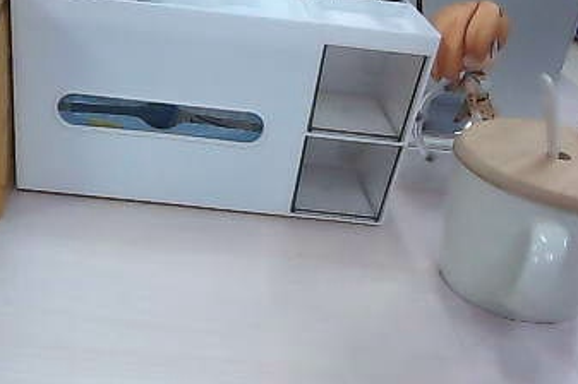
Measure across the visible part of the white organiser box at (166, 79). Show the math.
Real size ≈ 23.1 cm
Endpoints: (14, 64), (416, 105)
Size in pixels = √((416 − 14)² + (105 − 64)²) = 404 px
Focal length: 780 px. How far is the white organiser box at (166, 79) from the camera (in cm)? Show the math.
Distance from the camera = focal length × real size ÷ size in pixels = 780 × 23.1 ÷ 404 = 44.6 cm
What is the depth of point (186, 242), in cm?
45.0
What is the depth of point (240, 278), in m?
0.424
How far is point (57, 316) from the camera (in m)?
0.377
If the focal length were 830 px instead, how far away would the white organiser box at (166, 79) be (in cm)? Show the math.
Distance from the camera = focal length × real size ÷ size in pixels = 830 × 23.1 ÷ 404 = 47.5 cm
